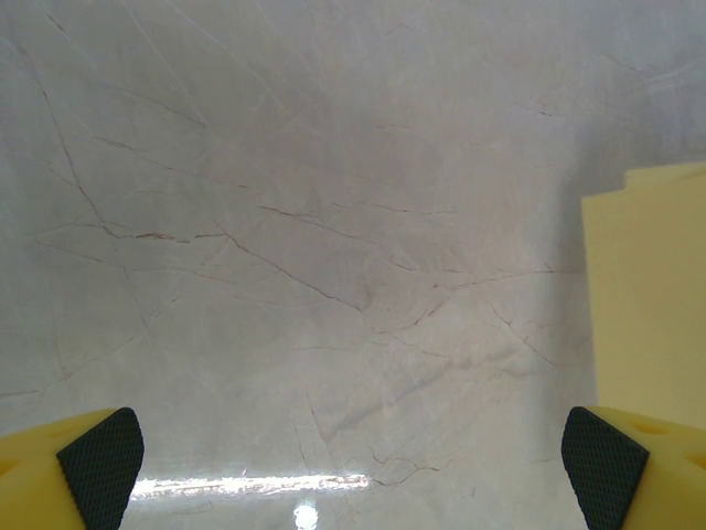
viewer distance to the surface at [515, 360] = 21 cm
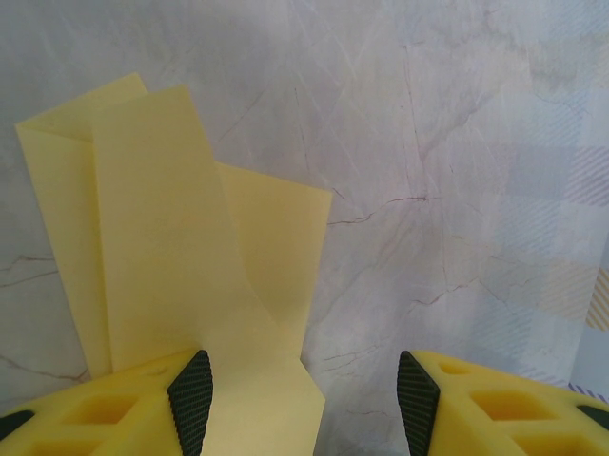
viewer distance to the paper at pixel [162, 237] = 8 cm
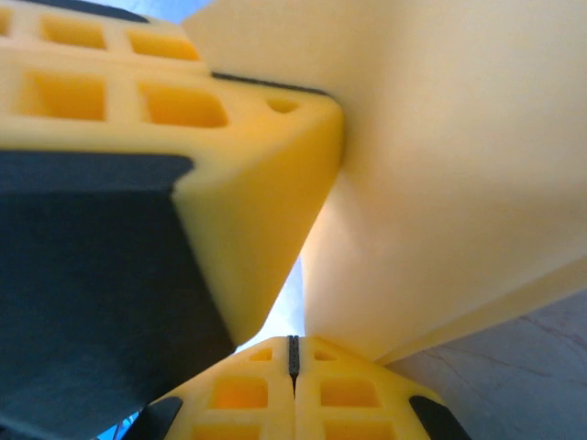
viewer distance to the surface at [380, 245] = 7 cm
